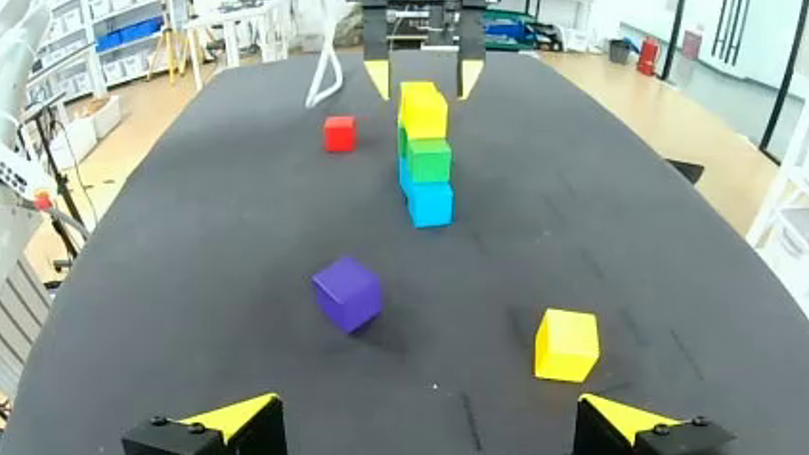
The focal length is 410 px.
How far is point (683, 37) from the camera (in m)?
3.24
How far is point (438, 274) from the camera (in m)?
0.28
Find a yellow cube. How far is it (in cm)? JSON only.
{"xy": [567, 341], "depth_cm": 20.9}
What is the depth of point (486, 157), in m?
0.41
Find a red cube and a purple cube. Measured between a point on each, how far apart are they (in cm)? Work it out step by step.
Red cube: pixel (341, 129), depth: about 40.1 cm
Purple cube: pixel (349, 287), depth: about 22.9 cm
Offset in the image plane: about 16.3 cm
Depth offset = 40.1 - 22.9 = 17.2 cm
Distance = sqrt(offset in the image plane^2 + depth offset^2) = sqrt(16.3^2 + 17.2^2) = 23.7 cm
